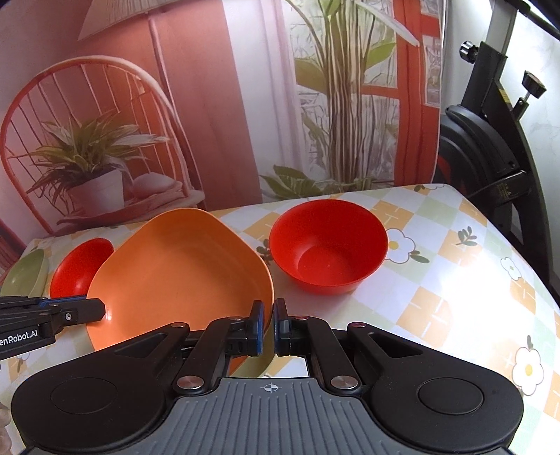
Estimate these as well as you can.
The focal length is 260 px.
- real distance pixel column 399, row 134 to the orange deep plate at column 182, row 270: 46.6 centimeters
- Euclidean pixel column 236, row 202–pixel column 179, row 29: 35.1 centimeters
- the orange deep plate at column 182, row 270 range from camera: 20.2 centimeters
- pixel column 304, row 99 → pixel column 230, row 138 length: 14.6 centimeters
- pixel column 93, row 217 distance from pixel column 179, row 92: 33.7 centimeters
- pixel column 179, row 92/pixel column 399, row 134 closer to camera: pixel column 179, row 92
